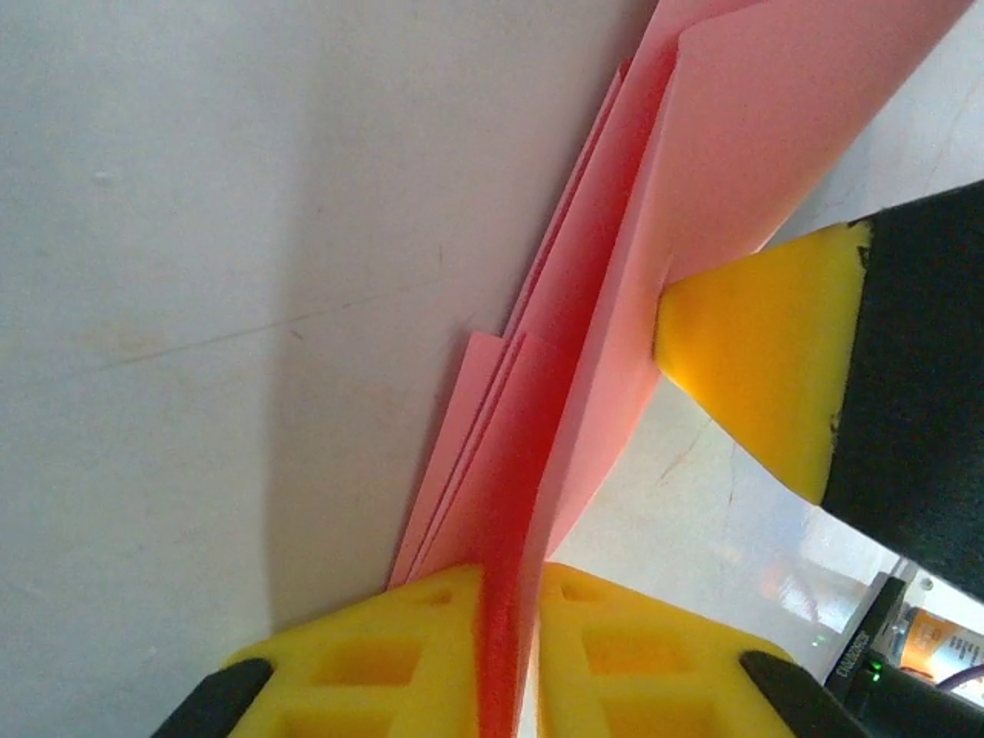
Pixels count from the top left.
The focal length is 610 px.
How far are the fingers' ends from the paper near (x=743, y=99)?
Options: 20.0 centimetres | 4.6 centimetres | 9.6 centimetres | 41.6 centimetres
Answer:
9.6 centimetres
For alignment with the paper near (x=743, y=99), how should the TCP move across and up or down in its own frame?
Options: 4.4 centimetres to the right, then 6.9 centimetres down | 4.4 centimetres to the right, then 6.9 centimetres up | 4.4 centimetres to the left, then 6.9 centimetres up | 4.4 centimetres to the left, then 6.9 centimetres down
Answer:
4.4 centimetres to the right, then 6.9 centimetres up
